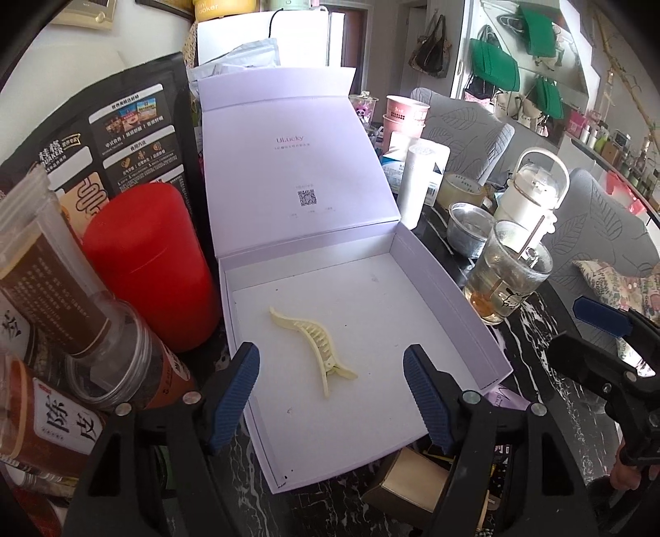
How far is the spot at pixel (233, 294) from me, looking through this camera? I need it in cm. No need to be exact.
roughly 28 centimeters
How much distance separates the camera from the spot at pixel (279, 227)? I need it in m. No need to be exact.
roughly 0.26 meters
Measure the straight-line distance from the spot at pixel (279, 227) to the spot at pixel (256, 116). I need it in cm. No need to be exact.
roughly 17 centimeters
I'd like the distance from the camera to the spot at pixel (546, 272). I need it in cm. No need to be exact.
roughly 20 centimeters
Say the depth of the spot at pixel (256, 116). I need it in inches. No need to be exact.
roughly 11 inches
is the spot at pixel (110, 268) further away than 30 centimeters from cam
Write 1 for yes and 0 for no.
0
